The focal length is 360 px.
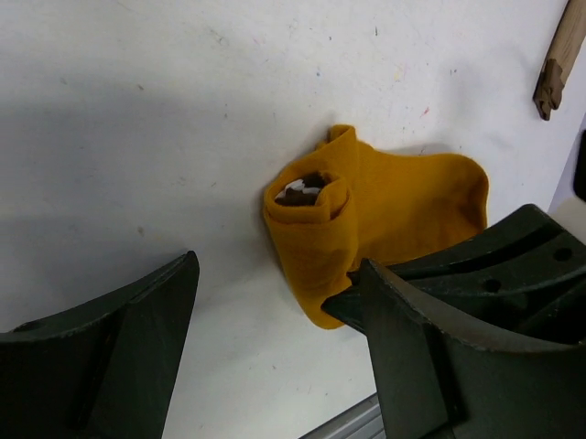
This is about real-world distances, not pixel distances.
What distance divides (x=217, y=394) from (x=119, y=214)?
116mm

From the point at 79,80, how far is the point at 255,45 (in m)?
0.067

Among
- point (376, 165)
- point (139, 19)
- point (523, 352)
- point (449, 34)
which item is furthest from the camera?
point (449, 34)

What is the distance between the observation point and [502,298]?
0.168 meters

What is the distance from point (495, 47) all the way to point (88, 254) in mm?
323

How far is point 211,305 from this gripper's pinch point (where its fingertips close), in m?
0.043

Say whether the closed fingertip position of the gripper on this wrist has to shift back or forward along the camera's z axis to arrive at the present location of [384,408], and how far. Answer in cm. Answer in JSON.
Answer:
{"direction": "back", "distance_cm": 3.8}

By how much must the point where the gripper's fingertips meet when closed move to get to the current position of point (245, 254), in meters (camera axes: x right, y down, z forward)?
(-0.016, -0.002, 0.024)

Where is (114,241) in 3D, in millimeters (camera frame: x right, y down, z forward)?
(-64, 7, 129)

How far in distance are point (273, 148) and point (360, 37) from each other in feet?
0.247

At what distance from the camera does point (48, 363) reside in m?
0.060

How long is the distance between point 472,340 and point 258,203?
0.118m

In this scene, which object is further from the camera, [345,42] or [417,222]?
[417,222]

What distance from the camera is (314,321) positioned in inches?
7.58

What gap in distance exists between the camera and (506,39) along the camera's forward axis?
0.964 ft

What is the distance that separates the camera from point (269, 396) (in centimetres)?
22.3

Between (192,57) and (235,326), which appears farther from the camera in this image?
(235,326)

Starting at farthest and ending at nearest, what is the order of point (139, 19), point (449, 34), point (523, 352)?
point (449, 34)
point (139, 19)
point (523, 352)

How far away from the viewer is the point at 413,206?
247 millimetres

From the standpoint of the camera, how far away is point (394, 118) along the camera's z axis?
8.69 inches

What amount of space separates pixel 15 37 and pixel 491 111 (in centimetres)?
33.9

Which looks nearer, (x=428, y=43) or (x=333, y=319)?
(x=333, y=319)

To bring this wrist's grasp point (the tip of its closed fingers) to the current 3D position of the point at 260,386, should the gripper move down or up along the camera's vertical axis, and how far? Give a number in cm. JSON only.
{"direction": "down", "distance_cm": 8.1}

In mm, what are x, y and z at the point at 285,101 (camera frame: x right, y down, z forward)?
(-3, -54, 160)

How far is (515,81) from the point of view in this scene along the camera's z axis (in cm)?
33.3

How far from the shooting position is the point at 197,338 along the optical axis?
16.9cm

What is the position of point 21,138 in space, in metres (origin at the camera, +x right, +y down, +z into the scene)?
(-0.077, -0.024, 0.102)
